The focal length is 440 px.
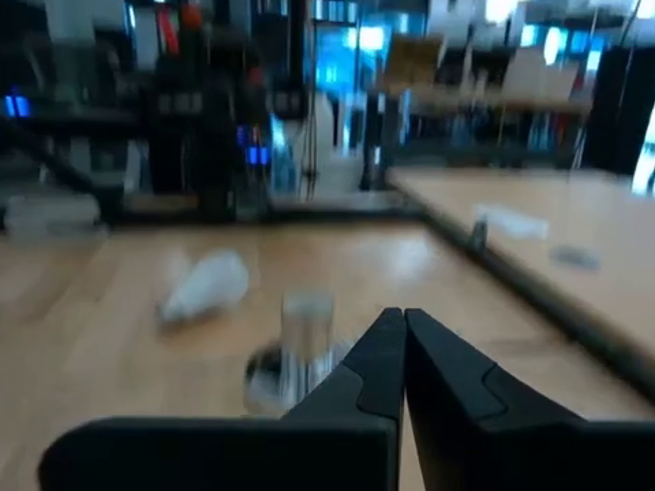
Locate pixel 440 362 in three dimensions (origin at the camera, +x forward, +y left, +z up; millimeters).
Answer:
(75, -20, -20)

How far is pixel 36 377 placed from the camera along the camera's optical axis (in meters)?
0.375

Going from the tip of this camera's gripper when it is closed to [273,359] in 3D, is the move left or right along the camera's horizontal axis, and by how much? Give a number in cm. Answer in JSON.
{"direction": "left", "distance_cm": 6.3}

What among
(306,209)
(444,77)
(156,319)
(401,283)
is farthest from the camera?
(444,77)

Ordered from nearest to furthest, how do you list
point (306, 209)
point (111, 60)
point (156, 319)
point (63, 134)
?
1. point (156, 319)
2. point (306, 209)
3. point (63, 134)
4. point (111, 60)

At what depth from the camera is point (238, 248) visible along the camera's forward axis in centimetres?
66.4

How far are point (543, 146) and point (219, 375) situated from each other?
290.3 cm

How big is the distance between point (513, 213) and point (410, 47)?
1678mm

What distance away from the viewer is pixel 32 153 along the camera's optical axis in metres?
0.653

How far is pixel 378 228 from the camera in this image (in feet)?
2.586

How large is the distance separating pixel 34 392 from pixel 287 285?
27.4 centimetres

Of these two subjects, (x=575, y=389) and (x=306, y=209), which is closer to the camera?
(x=575, y=389)

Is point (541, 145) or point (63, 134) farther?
point (541, 145)

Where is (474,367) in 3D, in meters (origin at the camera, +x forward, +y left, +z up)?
(0.072, -0.025, -0.020)

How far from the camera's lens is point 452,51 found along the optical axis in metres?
2.396

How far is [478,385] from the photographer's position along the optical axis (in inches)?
2.59

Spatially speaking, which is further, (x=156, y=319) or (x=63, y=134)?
(x=63, y=134)

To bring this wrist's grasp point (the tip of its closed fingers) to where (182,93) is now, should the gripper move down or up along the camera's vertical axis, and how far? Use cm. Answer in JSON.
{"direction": "up", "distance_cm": 19.5}

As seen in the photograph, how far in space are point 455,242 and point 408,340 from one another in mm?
653

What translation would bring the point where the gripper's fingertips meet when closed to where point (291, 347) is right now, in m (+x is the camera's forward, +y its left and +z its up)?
(0.222, 0.045, -0.056)

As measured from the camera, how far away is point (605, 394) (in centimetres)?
38.0

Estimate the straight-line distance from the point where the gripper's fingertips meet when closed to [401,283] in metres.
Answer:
0.473

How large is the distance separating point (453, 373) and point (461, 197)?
103.2 centimetres

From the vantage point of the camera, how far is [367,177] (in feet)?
8.566

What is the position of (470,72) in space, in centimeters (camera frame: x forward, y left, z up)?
(243.1, -80.4, 97.1)

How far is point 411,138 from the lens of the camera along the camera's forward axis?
8.675 ft

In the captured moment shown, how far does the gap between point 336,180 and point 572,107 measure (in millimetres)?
1428
